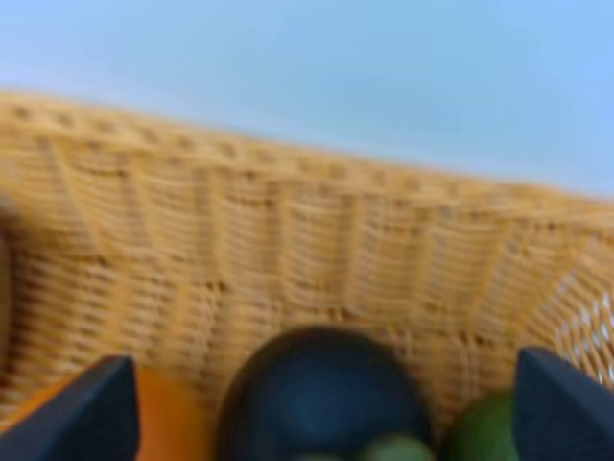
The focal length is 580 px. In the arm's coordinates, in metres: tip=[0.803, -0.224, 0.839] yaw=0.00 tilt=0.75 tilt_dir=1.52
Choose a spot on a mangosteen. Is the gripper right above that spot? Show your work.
Mangosteen: at (320, 384)
Spot straight below the gripper: (315, 402)
Offset right in the image ~ 0.002 m
Offset up in the image ~ 0.006 m
Image right, in the arm's axes = (cos(yaw), sin(yaw)) = (cos(0.00), sin(0.00)) = (1.000, 0.000)
Image up, in the arm's axes = (-sin(yaw), cos(yaw)) = (0.000, 1.000)
Move = offset right * image right + offset up * image up = 0.002 * (1.000, 0.000) + 0.006 * (0.000, 1.000) = (0.002, 0.006) m
Target = tip + move = (0.803, -0.224) + (0.002, 0.006) = (0.805, -0.218) m
Length of the move = sqrt(0.002**2 + 0.006**2) = 0.006 m
Lined up (within 0.02 m)? 0.006 < 0.02, so yes
